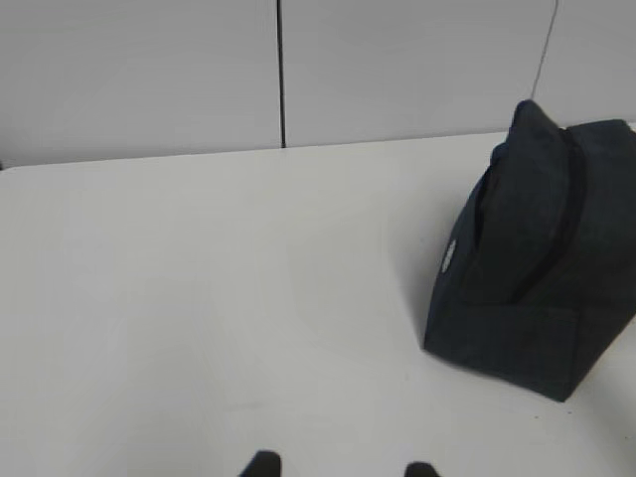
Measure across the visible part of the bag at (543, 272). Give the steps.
Physical size: about 23.3 cm
Opposite edges: (507, 381), (593, 123)
Apparent size = sqrt((593 - 507)^2 + (381 - 123)^2) = 272 px
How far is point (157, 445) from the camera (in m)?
0.376
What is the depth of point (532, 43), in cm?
69.2
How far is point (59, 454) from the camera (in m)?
0.370
